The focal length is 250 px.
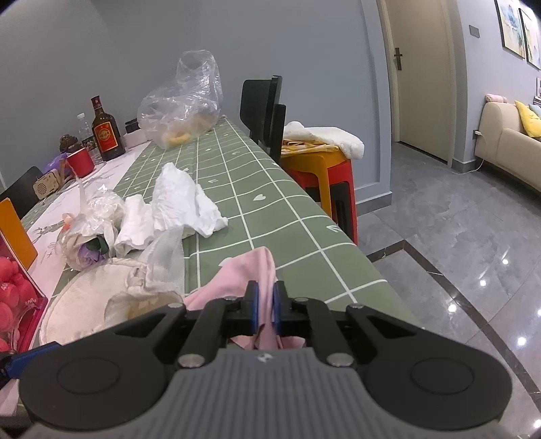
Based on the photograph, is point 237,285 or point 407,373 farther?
point 237,285

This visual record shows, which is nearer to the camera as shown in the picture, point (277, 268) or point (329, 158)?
point (277, 268)

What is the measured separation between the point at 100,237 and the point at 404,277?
3.855ft

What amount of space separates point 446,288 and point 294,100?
3.623 ft

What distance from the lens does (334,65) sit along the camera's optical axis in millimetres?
982

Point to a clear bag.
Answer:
(183, 105)

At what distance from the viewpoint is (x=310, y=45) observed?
0.904 metres

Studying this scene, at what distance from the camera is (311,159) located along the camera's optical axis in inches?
33.33

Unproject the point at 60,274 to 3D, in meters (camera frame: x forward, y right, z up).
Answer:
(0.237, -0.262, -0.059)

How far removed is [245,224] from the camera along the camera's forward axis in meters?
0.250

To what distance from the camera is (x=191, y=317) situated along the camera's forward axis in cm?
8.2

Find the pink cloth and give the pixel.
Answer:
(247,274)

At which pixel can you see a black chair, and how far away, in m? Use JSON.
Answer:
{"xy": [264, 111], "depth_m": 0.530}

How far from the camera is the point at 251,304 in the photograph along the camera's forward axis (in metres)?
0.096

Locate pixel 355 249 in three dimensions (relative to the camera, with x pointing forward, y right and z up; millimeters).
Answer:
(189, 69, -17)

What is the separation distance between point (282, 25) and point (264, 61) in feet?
0.646

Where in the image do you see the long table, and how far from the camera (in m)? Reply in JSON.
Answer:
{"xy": [271, 203], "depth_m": 0.272}

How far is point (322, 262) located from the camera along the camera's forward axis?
18.0 cm

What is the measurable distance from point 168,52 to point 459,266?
163.4 cm

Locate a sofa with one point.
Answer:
(507,152)

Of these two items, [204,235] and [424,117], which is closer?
[204,235]

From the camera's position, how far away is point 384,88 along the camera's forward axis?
42.87 inches

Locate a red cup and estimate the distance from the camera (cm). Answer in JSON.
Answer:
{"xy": [80, 164], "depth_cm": 65.4}
